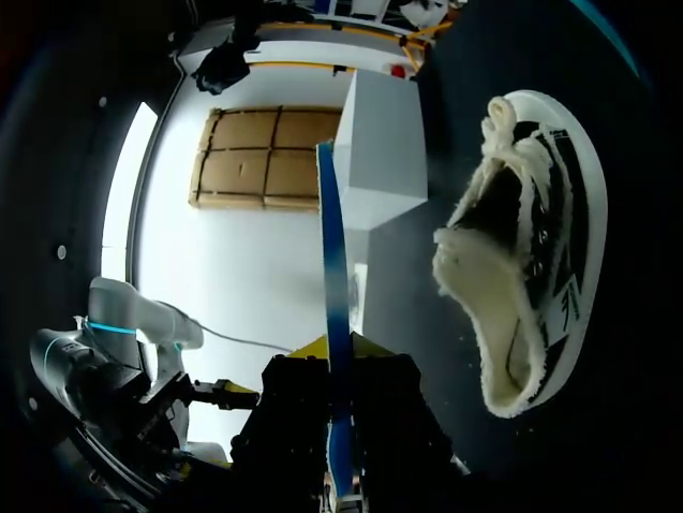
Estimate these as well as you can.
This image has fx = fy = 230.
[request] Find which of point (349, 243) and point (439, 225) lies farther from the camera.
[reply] Point (349, 243), I'd say.
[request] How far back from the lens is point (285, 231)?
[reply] 1.53 meters, roughly.
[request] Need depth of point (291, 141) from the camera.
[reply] Point (291, 141) sits about 1.40 meters away.
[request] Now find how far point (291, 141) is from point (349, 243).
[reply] approx 0.83 meters
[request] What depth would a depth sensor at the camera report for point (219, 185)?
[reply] The camera is 1.37 meters from point (219, 185).
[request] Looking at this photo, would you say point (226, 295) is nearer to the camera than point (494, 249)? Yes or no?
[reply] no
